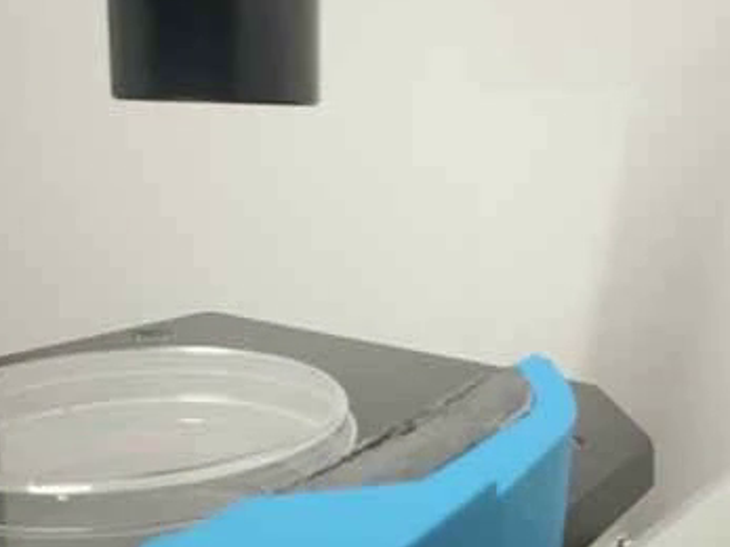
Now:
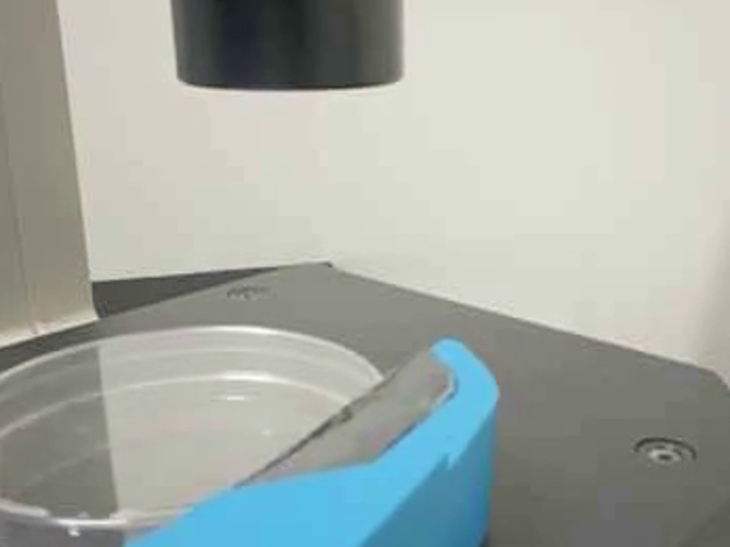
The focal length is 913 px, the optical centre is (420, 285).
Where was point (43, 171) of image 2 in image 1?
out of view
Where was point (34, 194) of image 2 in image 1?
out of view
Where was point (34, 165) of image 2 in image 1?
out of view
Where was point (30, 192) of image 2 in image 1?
out of view
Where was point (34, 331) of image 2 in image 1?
out of view
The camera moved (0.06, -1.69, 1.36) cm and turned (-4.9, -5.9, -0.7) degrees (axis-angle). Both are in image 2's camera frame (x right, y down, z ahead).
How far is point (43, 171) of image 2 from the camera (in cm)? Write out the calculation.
In image 1: out of view, so can't triangulate
Depth: about 27.1 cm
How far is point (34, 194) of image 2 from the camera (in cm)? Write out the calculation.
In image 1: out of view, so can't triangulate
Depth: about 27.0 cm
